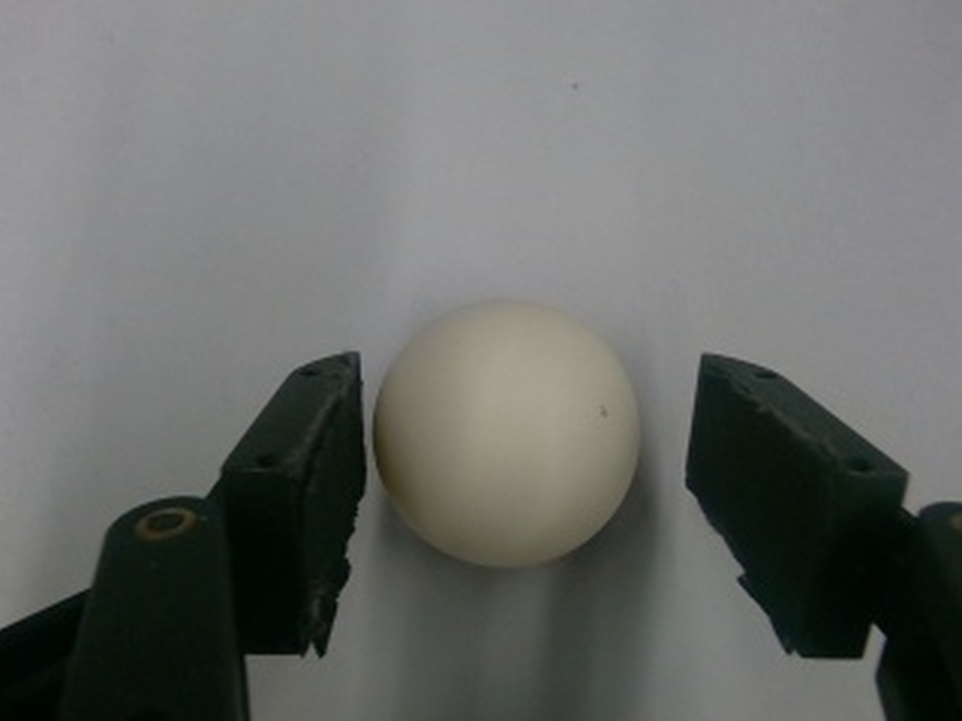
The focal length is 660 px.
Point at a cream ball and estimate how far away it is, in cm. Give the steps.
Pixel: (506, 434)
Edges: (374, 434), (638, 434)
Span in pixels = 638 - 374 = 264 px
Physical span ~ 3.3 cm
Depth = focal length * physical span / span in pixels = 660 * 3.3 / 264 = 8.2 cm
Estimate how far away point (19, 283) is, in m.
0.14
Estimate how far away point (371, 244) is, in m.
0.14
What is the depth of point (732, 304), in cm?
12.7
